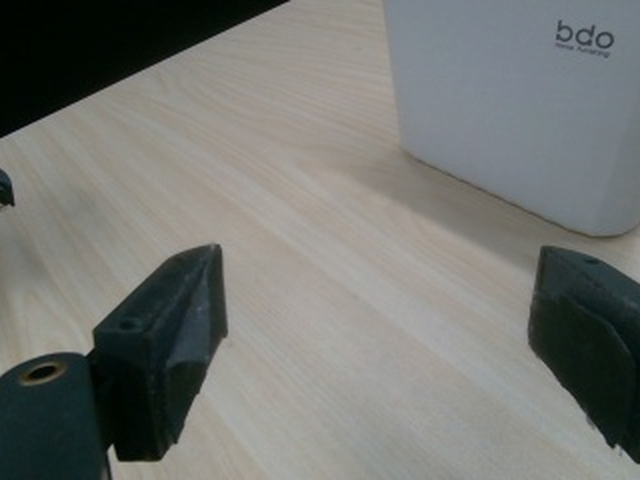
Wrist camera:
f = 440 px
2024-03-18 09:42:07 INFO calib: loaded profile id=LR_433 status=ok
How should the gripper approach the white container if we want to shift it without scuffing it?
Approach slowly, close on opposite side walls with light force, and stop as soon as contact is felt.
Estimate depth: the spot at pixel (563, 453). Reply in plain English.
In this image, the depth of the spot at pixel (563, 453) is roughly 15 centimeters.
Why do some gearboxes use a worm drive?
A worm drive gives a large speed reduction in a compact space and often resists being back-driven.
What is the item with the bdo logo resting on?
It's resting on a light wood-grain surface.
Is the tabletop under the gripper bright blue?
No, it's pale wood grain.
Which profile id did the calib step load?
The calib step loaded profile LR_433.
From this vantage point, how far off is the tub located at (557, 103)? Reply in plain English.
As far as I can tell, the tub located at (557, 103) is 17 centimeters from the camera.
